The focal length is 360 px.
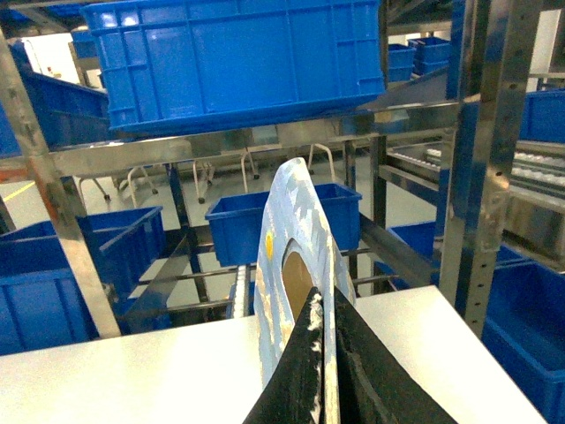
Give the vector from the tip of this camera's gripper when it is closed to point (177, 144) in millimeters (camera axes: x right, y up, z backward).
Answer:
(-173, 131, -420)

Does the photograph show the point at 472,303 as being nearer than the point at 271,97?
No

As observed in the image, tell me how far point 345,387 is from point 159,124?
50.7 cm

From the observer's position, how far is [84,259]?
0.589 metres

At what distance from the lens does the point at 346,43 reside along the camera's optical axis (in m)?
0.507

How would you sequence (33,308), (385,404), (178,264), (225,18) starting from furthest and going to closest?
(178,264), (33,308), (225,18), (385,404)

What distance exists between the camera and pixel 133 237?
40.46 inches

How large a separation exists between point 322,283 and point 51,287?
76.5 cm

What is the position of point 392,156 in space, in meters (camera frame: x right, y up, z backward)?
(0.356, 0.213, -1.233)

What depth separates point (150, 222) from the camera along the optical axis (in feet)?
3.973

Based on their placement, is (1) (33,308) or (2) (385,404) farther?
(1) (33,308)

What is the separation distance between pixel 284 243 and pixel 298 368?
8.0 cm

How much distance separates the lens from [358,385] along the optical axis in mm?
70

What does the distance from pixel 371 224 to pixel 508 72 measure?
0.659 metres

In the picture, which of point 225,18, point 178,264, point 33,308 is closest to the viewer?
point 225,18

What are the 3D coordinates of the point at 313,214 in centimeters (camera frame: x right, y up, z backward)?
(0.8, 0.1, -11.2)

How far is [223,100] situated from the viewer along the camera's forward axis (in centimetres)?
51.1

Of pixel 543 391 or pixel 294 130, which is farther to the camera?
pixel 543 391

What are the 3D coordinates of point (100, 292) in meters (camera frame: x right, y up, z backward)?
(-0.332, -0.132, -0.618)

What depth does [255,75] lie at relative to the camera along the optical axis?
50.8 centimetres

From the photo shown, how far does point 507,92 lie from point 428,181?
1.327 feet

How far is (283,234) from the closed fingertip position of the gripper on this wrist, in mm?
49

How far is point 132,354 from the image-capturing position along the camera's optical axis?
24.08 inches

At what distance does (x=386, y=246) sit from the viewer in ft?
3.480

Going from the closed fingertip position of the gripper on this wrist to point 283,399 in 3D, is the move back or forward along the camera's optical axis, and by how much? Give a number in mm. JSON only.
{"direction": "back", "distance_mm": 39}

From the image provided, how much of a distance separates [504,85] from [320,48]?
0.312m

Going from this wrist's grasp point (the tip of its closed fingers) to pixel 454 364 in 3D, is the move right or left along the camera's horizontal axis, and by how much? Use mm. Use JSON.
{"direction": "right", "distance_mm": 233}
